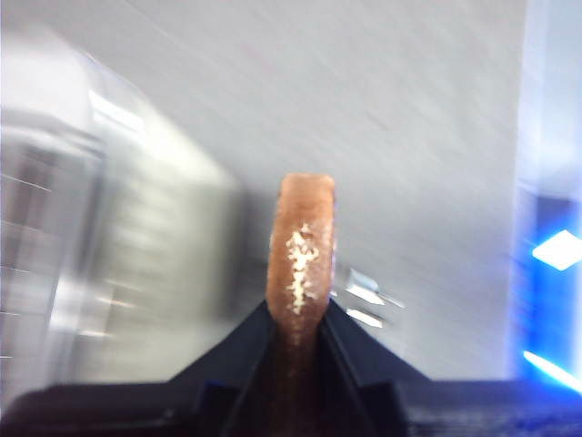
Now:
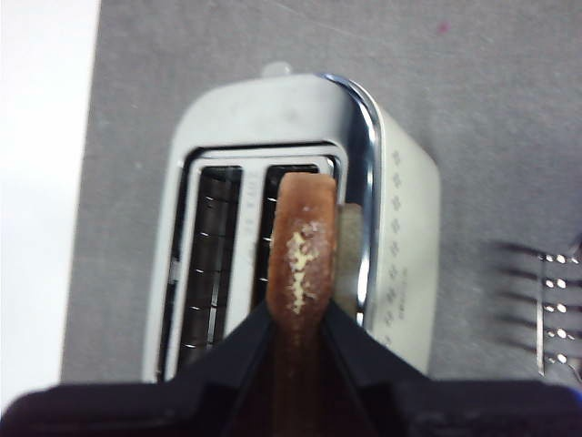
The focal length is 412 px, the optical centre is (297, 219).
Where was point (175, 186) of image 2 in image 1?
out of view
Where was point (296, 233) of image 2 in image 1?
moved
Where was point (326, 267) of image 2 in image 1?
moved
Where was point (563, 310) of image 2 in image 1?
hidden
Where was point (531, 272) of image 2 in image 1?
hidden
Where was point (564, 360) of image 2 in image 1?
hidden
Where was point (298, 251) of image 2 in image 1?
moved
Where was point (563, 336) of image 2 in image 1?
hidden
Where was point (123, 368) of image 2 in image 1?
out of view
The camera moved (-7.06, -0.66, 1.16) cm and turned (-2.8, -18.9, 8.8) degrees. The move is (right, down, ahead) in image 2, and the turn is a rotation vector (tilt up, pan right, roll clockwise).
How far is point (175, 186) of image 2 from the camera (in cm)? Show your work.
In image 1: out of view, so can't triangulate
Estimated depth ~ 28.5 cm
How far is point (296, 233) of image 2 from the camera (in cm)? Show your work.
In image 1: it moved, so can't triangulate
Estimated depth ~ 10.5 cm
